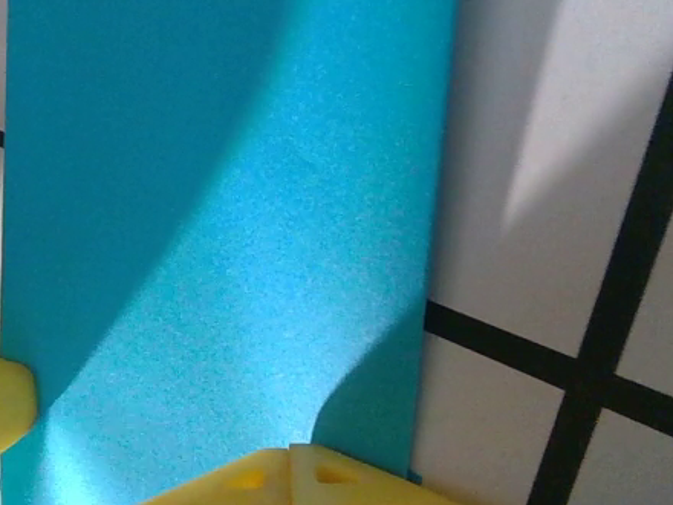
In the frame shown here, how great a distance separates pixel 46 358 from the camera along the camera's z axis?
130 millimetres

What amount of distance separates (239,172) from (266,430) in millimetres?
41

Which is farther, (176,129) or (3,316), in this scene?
(3,316)

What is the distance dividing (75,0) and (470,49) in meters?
0.076

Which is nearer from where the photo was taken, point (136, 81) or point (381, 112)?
point (381, 112)

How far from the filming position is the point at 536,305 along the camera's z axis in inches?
2.77

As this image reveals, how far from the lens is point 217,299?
9.7cm

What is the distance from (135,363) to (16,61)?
0.068 m

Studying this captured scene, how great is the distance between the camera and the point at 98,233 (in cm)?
11.3

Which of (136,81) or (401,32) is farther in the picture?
(136,81)

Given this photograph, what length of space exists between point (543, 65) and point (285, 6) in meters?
0.035

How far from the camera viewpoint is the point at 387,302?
3.12 inches

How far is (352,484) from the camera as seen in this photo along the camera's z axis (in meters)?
0.077

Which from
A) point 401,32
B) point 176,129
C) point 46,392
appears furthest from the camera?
point 46,392

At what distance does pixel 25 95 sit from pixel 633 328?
4.63 inches

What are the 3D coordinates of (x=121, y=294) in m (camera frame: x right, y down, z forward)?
(-0.041, 0.008, 0.112)

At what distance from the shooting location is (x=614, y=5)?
0.062 m

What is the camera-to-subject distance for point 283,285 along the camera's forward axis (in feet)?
0.291

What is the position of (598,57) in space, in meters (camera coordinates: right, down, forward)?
(0.026, -0.020, 0.063)

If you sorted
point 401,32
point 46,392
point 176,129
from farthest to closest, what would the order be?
point 46,392, point 176,129, point 401,32

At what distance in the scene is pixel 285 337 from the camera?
0.090 metres

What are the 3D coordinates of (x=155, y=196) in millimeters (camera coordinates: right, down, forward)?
(-31, -10, 102)
